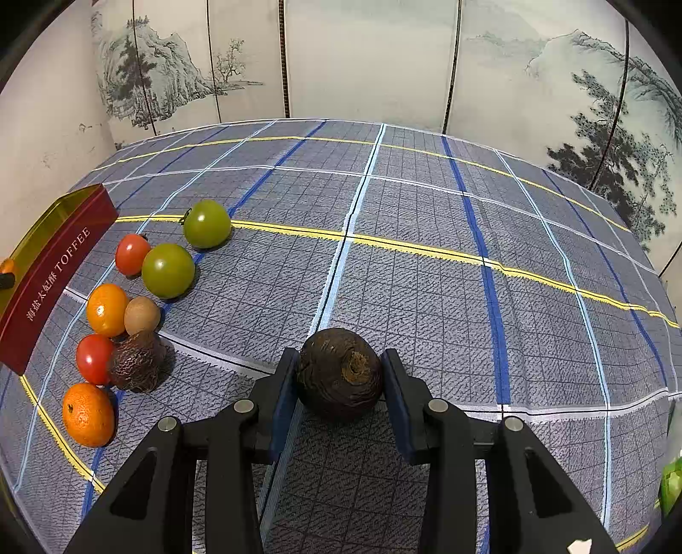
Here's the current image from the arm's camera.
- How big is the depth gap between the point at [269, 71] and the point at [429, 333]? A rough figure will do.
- 480 mm.
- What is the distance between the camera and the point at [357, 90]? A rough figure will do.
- 603 mm.
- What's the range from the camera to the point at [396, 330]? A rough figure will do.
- 140 mm.
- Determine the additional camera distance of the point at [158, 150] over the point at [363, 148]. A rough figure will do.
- 76 mm.
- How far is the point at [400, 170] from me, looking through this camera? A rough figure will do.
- 266 mm.
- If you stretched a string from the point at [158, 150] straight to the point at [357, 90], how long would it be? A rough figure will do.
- 563 mm.
